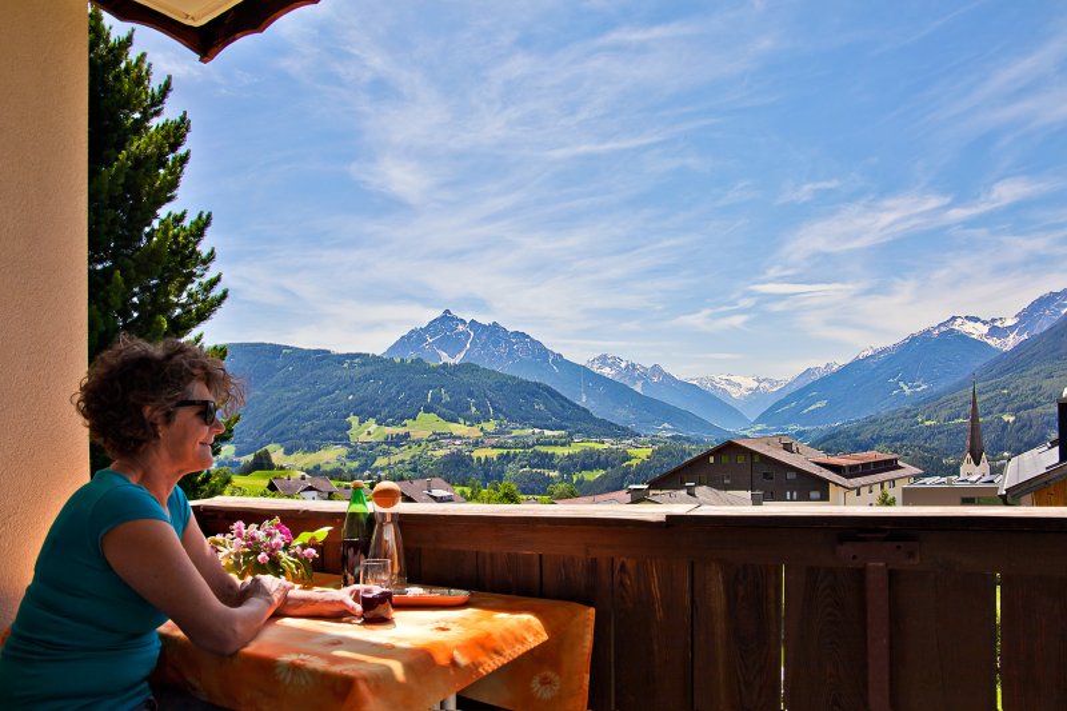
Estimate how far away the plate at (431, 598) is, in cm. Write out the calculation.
Edges: (392, 596), (470, 596)
True span ≈ 16.4 cm
Apparent span = 470 - 392 = 78 px
Focal length ≈ 840 px
Depth = focal length * true span / apparent span = 840 * 16.4 / 78 = 176.6 cm
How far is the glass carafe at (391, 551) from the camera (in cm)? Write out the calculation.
Edges: (386, 508), (394, 590)
True span ≈ 19.4 cm
Apparent span = sqrt((394 - 386)^2 + (590 - 508)^2) = 82 px
Depth = focal length * true span / apparent span = 840 * 19.4 / 82 = 198.7 cm
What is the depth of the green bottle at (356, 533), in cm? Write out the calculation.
Edges: (363, 482), (344, 585)
True span ≈ 25.3 cm
Apparent span = sqrt((363 - 344)^2 + (585 - 482)^2) = 105 px
Depth = focal length * true span / apparent span = 840 * 25.3 / 105 = 202.4 cm
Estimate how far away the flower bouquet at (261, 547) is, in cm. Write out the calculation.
Edges: (207, 540), (318, 549)
True span ≈ 25.8 cm
Apparent span = sqrt((318 - 207)^2 + (549 - 540)^2) = 111 px
Depth = focal length * true span / apparent span = 840 * 25.8 / 111 = 195.2 cm
